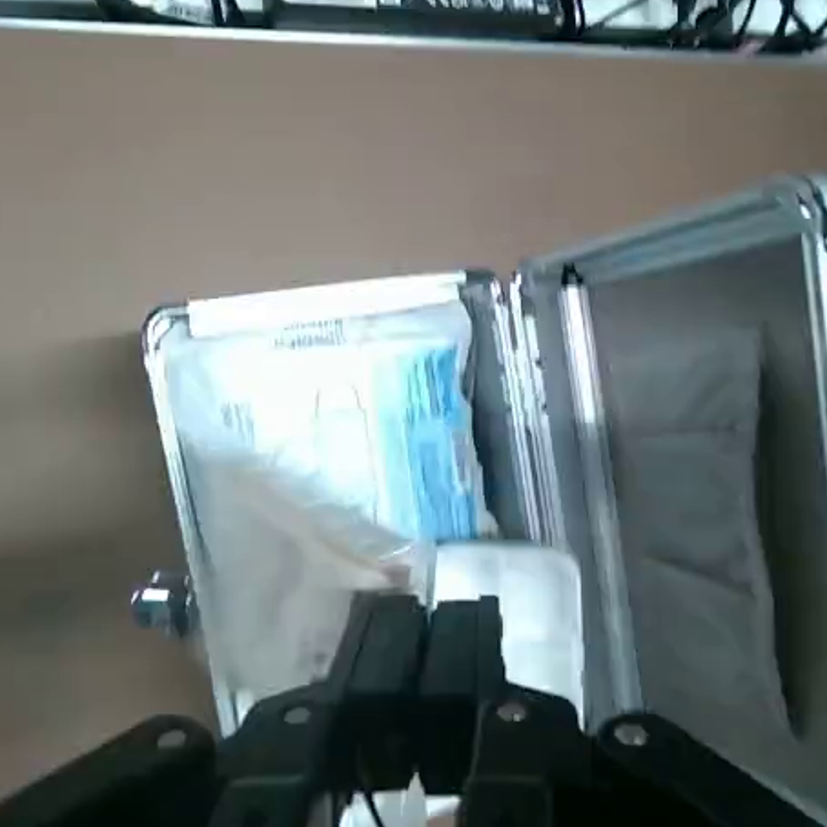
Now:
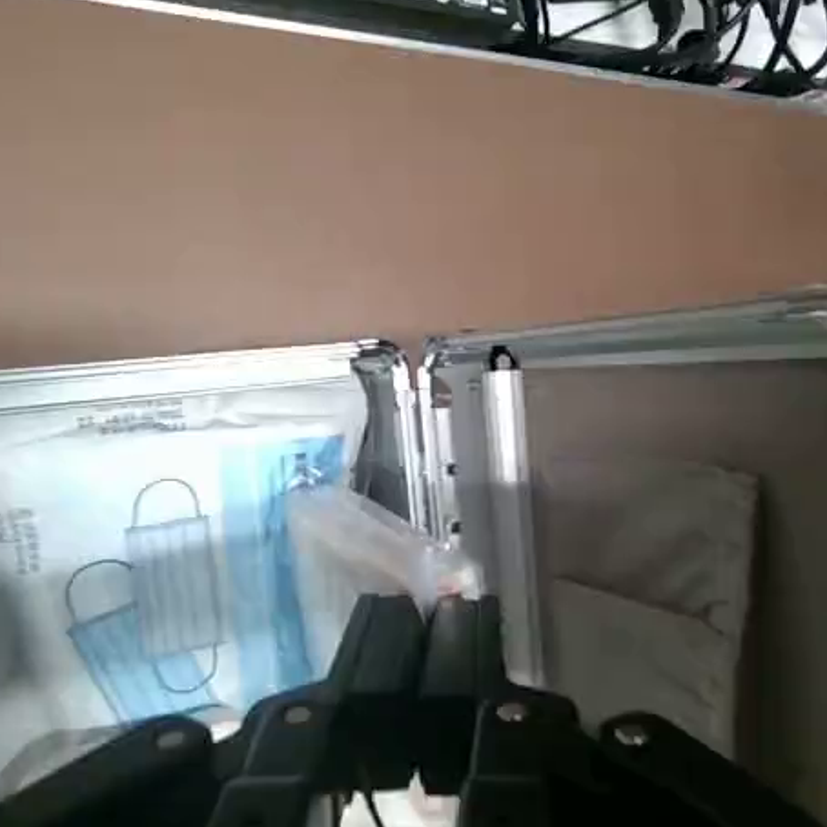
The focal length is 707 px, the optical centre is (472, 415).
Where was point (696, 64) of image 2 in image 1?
[714, 35]
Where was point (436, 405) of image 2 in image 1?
[525, 314]
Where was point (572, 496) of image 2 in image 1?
[632, 373]
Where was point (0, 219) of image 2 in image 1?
[181, 210]
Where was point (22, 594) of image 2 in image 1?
[246, 467]
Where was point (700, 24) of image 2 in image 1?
[714, 1]
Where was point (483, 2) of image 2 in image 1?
[530, 4]
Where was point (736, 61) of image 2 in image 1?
[749, 28]
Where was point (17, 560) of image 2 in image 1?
[241, 440]
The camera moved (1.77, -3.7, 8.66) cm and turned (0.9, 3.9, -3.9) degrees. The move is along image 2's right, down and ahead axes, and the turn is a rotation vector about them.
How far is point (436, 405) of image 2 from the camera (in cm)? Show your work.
Same point in image 1: (525, 314)
Lens distortion: small
Corrected for the turn = (525, 314) rotated by (-0.9, -3.9, 3.9) degrees = (483, 328)
Parallax in y = 328 - 405 = -77 px
Pixels from centre = 328 - 415 = -87 px
Depth = (focal length × move down - pixels from centre × move ahead) / parallax = (707 × (-3.7) - (-87) × 8.66) / (-77) = (-2615.9 - (-753.42)) / (-77) = -1862.48 / (-77) = 24.2 cm
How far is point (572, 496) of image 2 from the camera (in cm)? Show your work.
Same point in image 1: (632, 373)
Lens distortion: small
Corrected for the turn = (632, 373) rotated by (-0.9, -3.9, 3.9) degrees = (584, 394)
Parallax in y = 394 - 496 = -102 px
Pixels from centre = 394 - 415 = -21 px
Depth = (focal length × move down - pixels from centre × move ahead) / parallax = (707 × (-3.7) - (-21) × 8.66) / (-102) = (-2615.9 - (-181.86)) / (-102) = -2434.04 / (-102) = 23.9 cm
